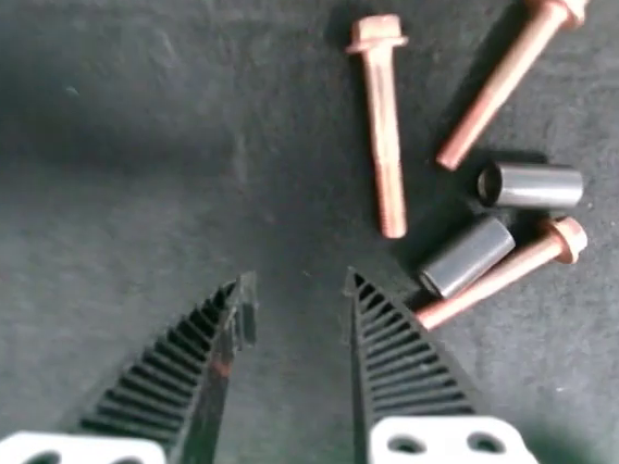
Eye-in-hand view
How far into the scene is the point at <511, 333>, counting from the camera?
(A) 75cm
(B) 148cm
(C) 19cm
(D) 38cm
(C)
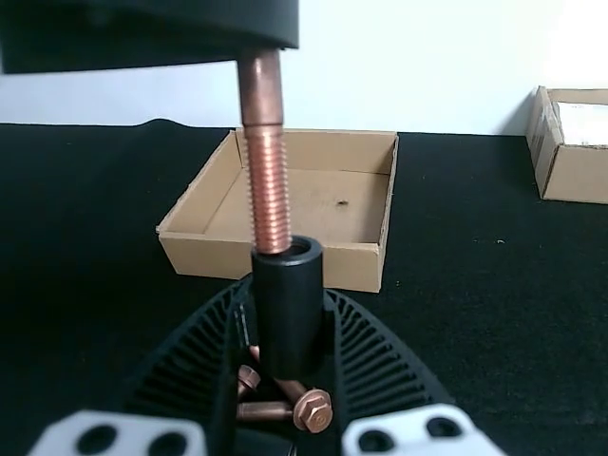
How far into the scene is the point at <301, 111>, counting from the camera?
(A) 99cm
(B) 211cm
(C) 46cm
(C)
